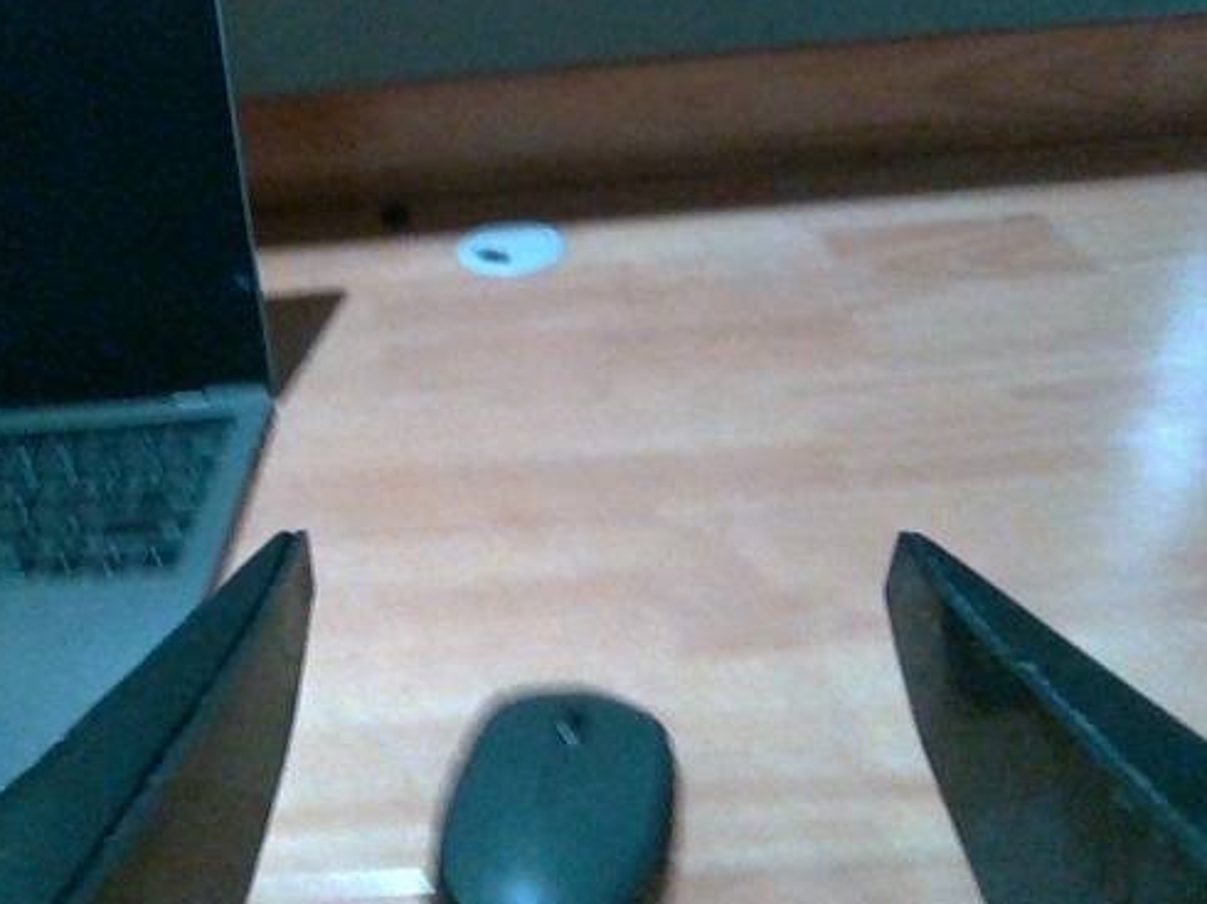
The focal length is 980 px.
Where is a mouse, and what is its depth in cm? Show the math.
Location: (565, 784)
Edges: (449, 805), (673, 805)
Span in pixels = 673 − 449 = 224 px
Real span ≈ 5.9 cm
Distance from the camera = focal length × real span / span in pixels = 980 × 5.9 / 224 = 25.8 cm
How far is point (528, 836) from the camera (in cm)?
24.6
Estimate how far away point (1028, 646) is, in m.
0.080
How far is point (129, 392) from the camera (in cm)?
48.3
